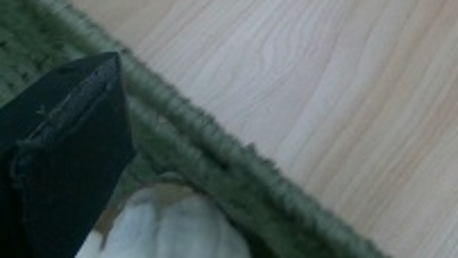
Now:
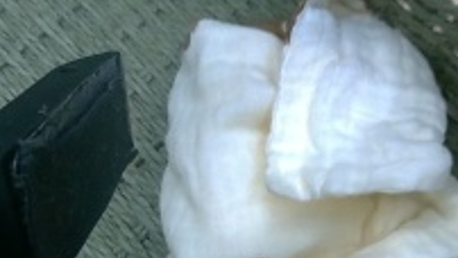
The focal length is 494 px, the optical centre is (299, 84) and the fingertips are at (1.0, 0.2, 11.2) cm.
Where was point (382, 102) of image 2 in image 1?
out of view
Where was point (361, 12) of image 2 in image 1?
[189, 195]
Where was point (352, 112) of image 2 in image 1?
out of view
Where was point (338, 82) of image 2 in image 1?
out of view
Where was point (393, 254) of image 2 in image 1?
out of view
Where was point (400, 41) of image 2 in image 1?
[218, 227]
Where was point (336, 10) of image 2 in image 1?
[161, 198]
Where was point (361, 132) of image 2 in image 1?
out of view
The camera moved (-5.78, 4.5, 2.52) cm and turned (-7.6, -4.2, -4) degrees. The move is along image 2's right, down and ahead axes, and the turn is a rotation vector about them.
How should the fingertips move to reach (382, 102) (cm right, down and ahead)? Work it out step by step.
Same point in image 1: out of view, so can't triangulate
Estimated depth ≈ 16.0 cm
Right of the camera = (x - centre x) * depth / focal length = (382 - 299) * 16.0 / 494 = 2.7 cm
Down from the camera = (y - centre y) * depth / focal length = (102 - 84) * 16.0 / 494 = 0.6 cm
From the fingertips = (right, down, depth) - fingertips = (2.7, 0.6, 16.0) - (1.0, 0.2, 11.2) = (1.7, 0.4, 4.8) cm
Between the fingers? no
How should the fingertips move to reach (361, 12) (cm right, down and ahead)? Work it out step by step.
Same point in image 1: (189, 195)
Lens distortion: small
Without the rotation = (189, 195) rotated by (7.6, 4.2, 4) degrees = (223, 120)
Parallax in x = 223 - 361 = -138 px
Pixels from centre = 223 - 299 = -76 px
Depth = (focal length * move right - pixels from centre * move ahead) / parallax = (494 * (-5.78) - (-76) * 2.52) / (-138) = (-2855.32 - (-191.52)) / (-138) = -2663.8 / (-138) = 19.3 cm
Right of the camera = (x - centre x) * depth / focal length = (361 - 299) * 19.3 / 494 = 2.4 cm
Down from the camera = (y - centre y) * depth / focal length = (12 - 84) * 19.3 / 494 = -2.8 cm
From the fingertips = (right, down, depth) - fingertips = (2.4, -2.8, 19.3) - (1.0, 0.2, 11.2) = (1.4, -3.0, 8.1) cm
Between the fingers? no
